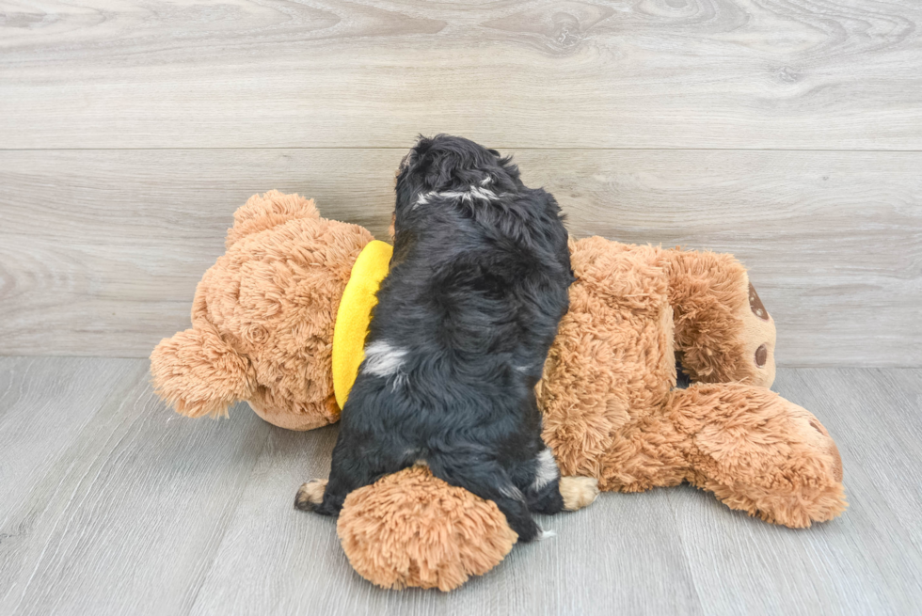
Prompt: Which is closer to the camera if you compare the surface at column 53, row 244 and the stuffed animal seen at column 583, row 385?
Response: The stuffed animal seen at column 583, row 385, I think.

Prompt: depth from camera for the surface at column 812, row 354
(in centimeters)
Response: 80.2 cm from the camera.

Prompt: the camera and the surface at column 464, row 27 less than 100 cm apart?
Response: Yes.

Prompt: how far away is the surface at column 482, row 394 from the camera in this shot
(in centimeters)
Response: 57.0 cm or so.

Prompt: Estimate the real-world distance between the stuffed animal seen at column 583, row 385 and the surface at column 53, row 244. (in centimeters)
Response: Straight line: 53.2 cm.

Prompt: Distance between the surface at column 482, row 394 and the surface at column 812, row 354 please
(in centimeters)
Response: That's roughly 40.2 cm.

